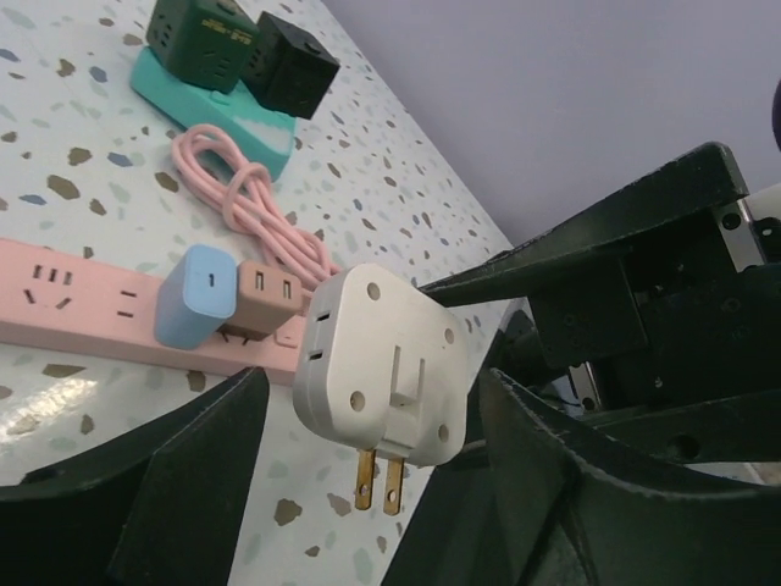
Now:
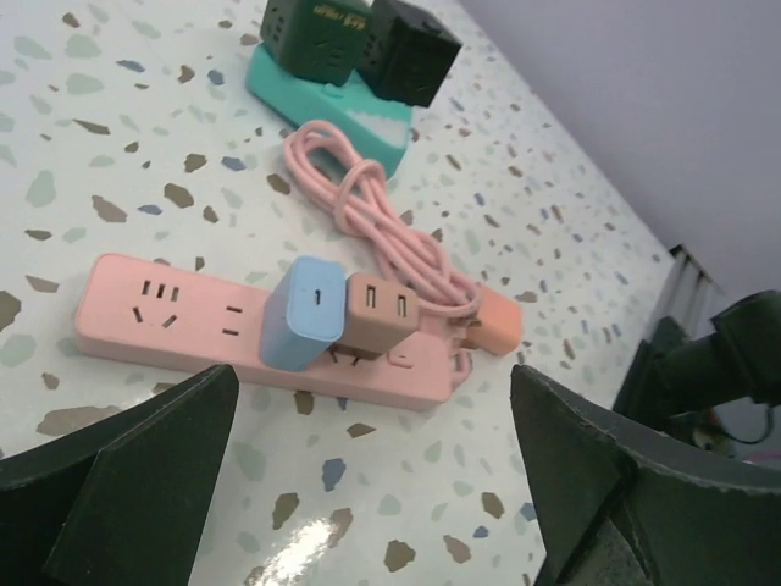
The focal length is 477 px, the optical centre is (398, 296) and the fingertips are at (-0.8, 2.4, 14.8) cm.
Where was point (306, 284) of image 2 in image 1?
[200, 269]
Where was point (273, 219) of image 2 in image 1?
[162, 214]
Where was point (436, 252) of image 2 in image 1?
[318, 249]
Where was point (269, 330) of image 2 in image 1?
[163, 313]
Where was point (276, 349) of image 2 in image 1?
[171, 330]
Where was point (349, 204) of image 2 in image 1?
[237, 203]
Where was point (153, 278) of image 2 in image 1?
[44, 263]
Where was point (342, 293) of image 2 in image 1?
[233, 277]
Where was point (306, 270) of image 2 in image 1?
[200, 256]
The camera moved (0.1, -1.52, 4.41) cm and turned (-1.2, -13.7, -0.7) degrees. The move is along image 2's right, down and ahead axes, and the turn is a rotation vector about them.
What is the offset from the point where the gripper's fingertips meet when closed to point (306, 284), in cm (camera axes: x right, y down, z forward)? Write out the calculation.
Match in image 1: (200, 269)
Lens distortion: small
Without the rotation = (200, 269) rotated by (1.2, 13.7, 0.7) degrees = (324, 259)
Disparity in y = 259 − 284 = -25 px
Pixels from centre = 259 − 296 = -37 px
Depth = (focal length × move down − pixels from centre × move ahead) ÷ disparity = (477 × (-1.52) − (-37) × 4.41) ÷ (-25) = (-725.04 − (-163.17)) ÷ (-25) = -561.87 ÷ (-25) = 22.5 cm
Right of the camera = (x − centre x) × depth ÷ focal length = (306 − 398) × 22.5 ÷ 477 = -4.3 cm
Down from the camera = (y − centre y) × depth ÷ focal length = (284 − 296) × 22.5 ÷ 477 = -0.6 cm
From the fingertips = (right, down, depth) − fingertips = (-4.3, -0.6, 22.5) − (-0.8, 2.4, 14.8) = (-3.5, -3.0, 7.7) cm
Between the fingers? no
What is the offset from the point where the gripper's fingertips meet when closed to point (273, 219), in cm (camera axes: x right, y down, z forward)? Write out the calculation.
Match in image 1: (162, 214)
Lens distortion: small, but there's too little parallax to triangulate reliably
Estimated depth ≈ 31.8 cm
Right of the camera = (x − centre x) × depth ÷ focal length = (273 − 398) × 31.8 ÷ 477 = -8.3 cm
Down from the camera = (y − centre y) × depth ÷ focal length = (219 − 296) × 31.8 ÷ 477 = -5.1 cm
From the fingertips = (right, down, depth) − fingertips = (-8.3, -5.1, 31.8) − (-0.8, 2.4, 14.8) = (-7.5, -7.5, 17.0) cm
Between the fingers? no
